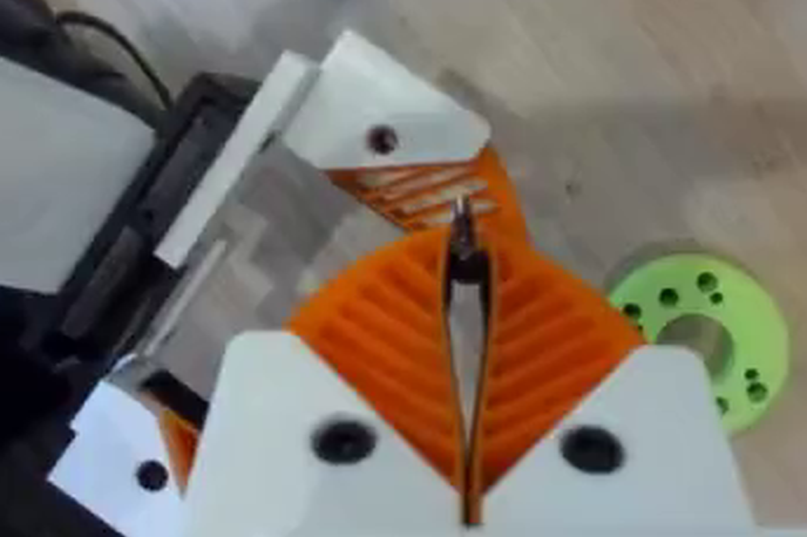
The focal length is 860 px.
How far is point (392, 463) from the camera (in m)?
0.118
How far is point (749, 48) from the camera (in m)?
0.408
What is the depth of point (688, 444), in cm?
12.3
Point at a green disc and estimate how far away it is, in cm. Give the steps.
Pixel: (695, 303)
Opposite edges: (655, 259), (778, 395)
Size in the image = sqrt((778 - 655)**2 + (395 - 259)**2) = 183 px
Real size ~ 8.7 cm
Depth = focal length * real size / size in the image = 860 * 8.7 / 183 = 40.9 cm
